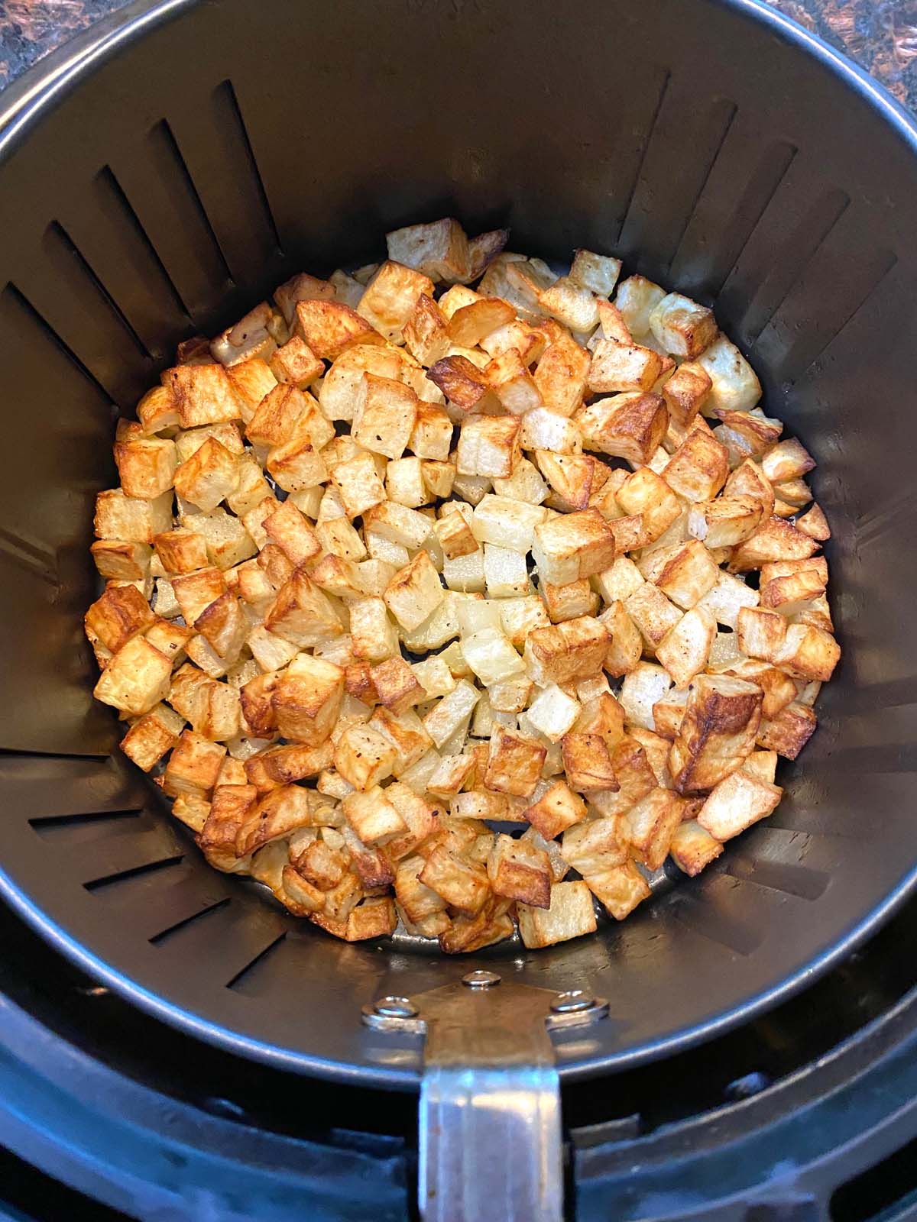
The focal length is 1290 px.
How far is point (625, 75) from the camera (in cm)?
31.1
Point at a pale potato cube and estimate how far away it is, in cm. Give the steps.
Pixel: (558, 916)
Edge pixels: (521, 936), (591, 898)
Span in the image = √((591 − 521)² + (936 − 898)²) = 80 px
Physical span ≈ 1.9 cm
Distance = focal length × physical span ÷ span in the image = 1290 × 1.9 ÷ 80 = 30.6 cm
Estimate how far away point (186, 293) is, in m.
0.340
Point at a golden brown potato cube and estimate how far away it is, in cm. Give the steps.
Pixel: (714, 732)
Edge pixels: (685, 793), (739, 680)
Span in the image = √((739 − 685)² + (793 − 680)²) = 125 px
Physical span ≈ 3.0 cm
Distance = focal length × physical span ÷ span in the image = 1290 × 3.0 ÷ 125 = 31.0 cm
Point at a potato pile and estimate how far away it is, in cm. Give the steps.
Pixel: (464, 593)
Edge pixels: (104, 593), (825, 599)
Span in the image = √((825 − 104)² + (599 − 593)²) = 721 px
Physical span ≈ 18.4 cm
Distance = focal length × physical span ÷ span in the image = 1290 × 18.4 ÷ 721 = 32.9 cm
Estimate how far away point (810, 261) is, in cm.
31.8
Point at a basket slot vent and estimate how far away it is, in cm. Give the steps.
Pixel: (229, 186)
Edge pixels: (202, 98), (260, 289)
Span in the image = √((260 − 202)² + (289 − 98)²) = 200 px
Physical span ≈ 5.0 cm
Distance = focal length × physical span ÷ span in the image = 1290 × 5.0 ÷ 200 = 32.2 cm
